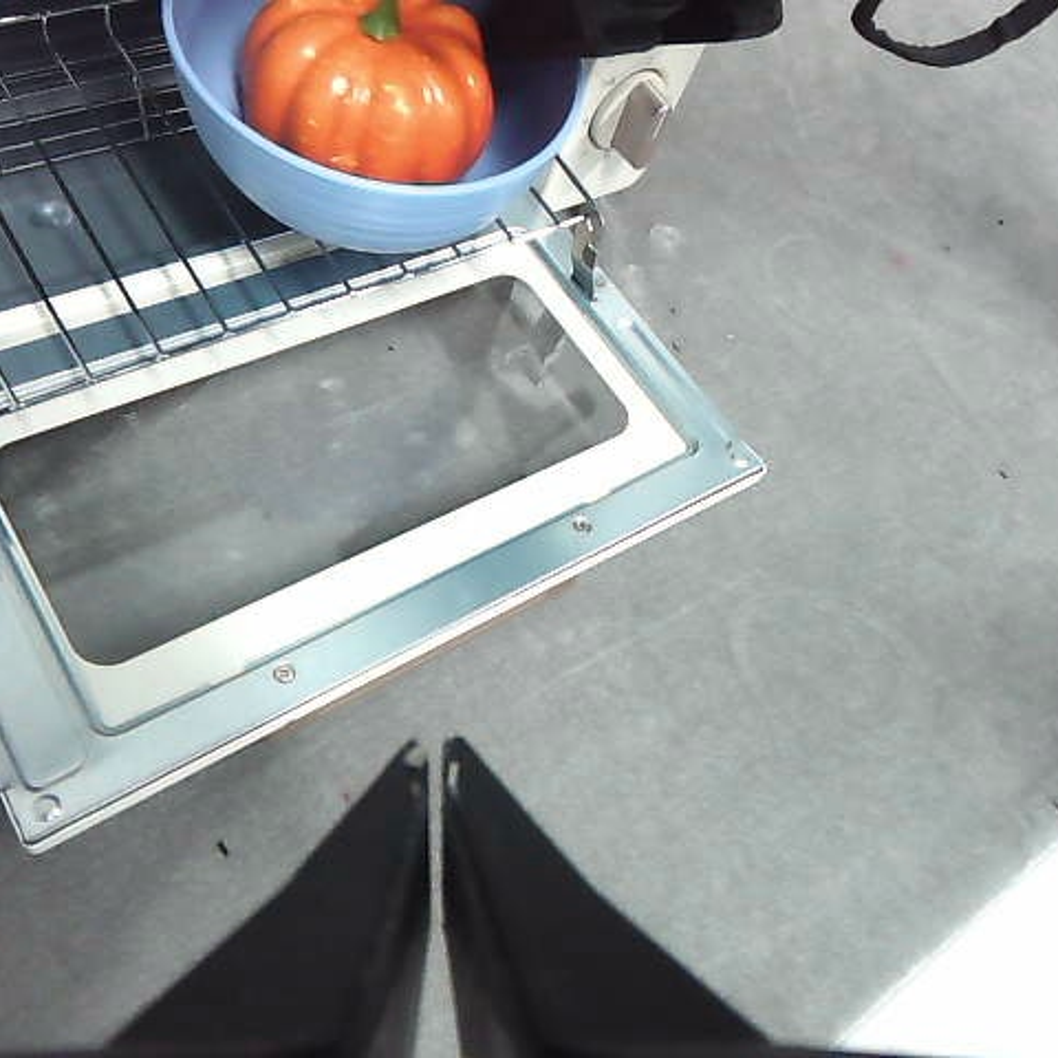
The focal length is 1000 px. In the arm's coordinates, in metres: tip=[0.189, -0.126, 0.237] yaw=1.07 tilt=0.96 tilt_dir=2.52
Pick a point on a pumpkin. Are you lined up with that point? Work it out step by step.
Pumpkin: at (369, 87)
Going straight down, the gripper lands at: (322, 1029)
Gap right in the picture ≈ -0.012 m, after correcting for the viewing angle (in raw pixels, the point is right of the landing spot)
Gap up in the picture ≈ 0.232 m
Picture right, in the arm's axes = (cos(yaw), sin(yaw)) = (cos(1.07), sin(1.07)) = (0.480, 0.877)
Picture up, in the arm's axes = (-sin(yaw), cos(yaw)) = (-0.877, 0.480)
Move = gap right × picture right + gap up × picture up = -0.012 × (0.480, 0.877) + 0.232 × (-0.877, 0.480) = (-0.209, 0.101) m
Target = tip + move = (0.189, -0.126) + (-0.209, 0.101) = (-0.020, -0.025) m
Length of the move = √((-0.209)² + 0.101²) = 0.232 m
Lined up (within 0.02 m)? 0.232 ≥ 0.02, so no
